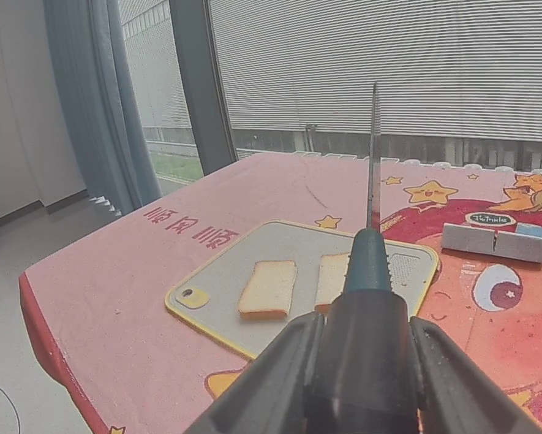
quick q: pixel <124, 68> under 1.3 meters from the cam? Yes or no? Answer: No
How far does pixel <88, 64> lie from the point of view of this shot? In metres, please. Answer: 1.69 meters
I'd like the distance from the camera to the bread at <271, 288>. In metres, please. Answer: 0.33 meters
